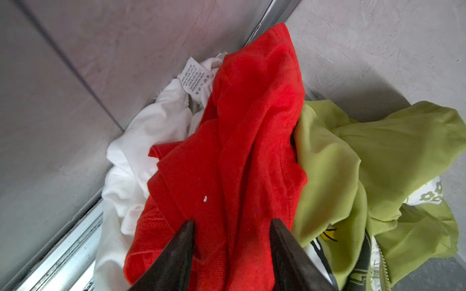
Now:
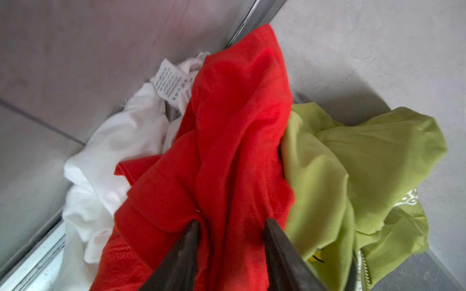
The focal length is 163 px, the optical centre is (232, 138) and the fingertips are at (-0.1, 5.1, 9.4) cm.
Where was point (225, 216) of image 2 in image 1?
[242, 192]
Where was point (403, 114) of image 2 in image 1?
[423, 108]
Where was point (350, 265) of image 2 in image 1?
[363, 242]
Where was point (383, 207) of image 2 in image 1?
[399, 195]
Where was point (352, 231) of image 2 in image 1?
[364, 211]
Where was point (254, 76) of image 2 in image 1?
[269, 69]
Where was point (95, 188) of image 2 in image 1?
[132, 167]
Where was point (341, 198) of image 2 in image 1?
[353, 180]
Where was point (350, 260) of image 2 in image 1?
[362, 237]
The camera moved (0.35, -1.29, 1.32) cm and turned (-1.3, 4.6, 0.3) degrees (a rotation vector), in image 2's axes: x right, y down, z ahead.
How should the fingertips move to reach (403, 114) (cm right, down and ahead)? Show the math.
Match in image 1: (423, 108)
Lens distortion: small
With the camera's turn undone = (423, 108) rotated by (1.3, -4.6, -0.3) degrees = (395, 106)
Disparity in x = 395 - 403 = -8 px, too small to triangulate
Estimated depth ≈ 20.9 cm
Right of the camera ≈ 21.8 cm
Down from the camera ≈ -2.9 cm
From the fingertips = (right, down, depth) - fingertips = (21.8, -2.9, 20.9) - (-0.1, 5.1, 9.4) = (21.9, -8.0, 11.5) cm
Is that point where the fingertips would close? no
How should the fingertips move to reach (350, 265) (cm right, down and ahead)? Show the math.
Match in image 1: (363, 242)
Lens distortion: small
With the camera's turn undone = (363, 242) rotated by (1.3, -4.6, -0.3) degrees = (342, 231)
Disparity in y = 231 - 265 = -34 px
Pixels from centre = 231 - 138 = 93 px
Depth = (focal length × move down - pixels from centre × move ahead) / disparity = (163 × (-1.29) - 93 × 1.32) / (-34) = (-210.27 - 122.76) / (-34) = -333.03 / (-34) = 9.8 cm
Right of the camera ≈ 7.1 cm
Down from the camera ≈ 7.2 cm
From the fingertips = (right, down, depth) - fingertips = (7.1, 7.2, 9.8) - (-0.1, 5.1, 9.4) = (7.2, 2.1, 0.4) cm
Is that point where the fingertips would close? no
